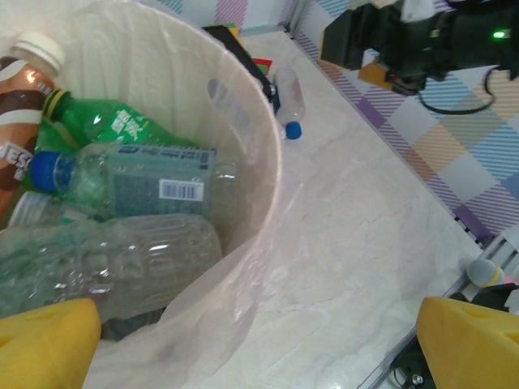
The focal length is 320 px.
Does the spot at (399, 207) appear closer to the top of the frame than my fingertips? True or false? True.
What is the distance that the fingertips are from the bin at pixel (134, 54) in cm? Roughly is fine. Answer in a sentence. The distance from the fingertips to the bin at pixel (134, 54) is 28 centimetres.
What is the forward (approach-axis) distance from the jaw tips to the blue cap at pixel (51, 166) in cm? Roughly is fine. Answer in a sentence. In the pointing direction, the distance still to close between the jaws and the blue cap at pixel (51, 166) is 16 centimetres.
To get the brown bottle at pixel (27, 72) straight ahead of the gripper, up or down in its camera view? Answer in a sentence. In image space, the end effector points at the brown bottle at pixel (27, 72) after moving up.
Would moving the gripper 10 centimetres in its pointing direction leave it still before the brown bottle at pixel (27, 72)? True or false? True.
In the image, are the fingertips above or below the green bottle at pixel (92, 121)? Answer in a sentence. In the image, the fingertips are below the green bottle at pixel (92, 121).
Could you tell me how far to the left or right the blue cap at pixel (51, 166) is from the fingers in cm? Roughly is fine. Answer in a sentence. Taken left-right from the claw, the blue cap at pixel (51, 166) is located 16 centimetres to the left.
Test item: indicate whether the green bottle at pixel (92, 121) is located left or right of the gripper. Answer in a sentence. Compared with the jaws, the green bottle at pixel (92, 121) is off to the left.
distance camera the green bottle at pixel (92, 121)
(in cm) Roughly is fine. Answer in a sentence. The green bottle at pixel (92, 121) sits 28 centimetres from the camera.
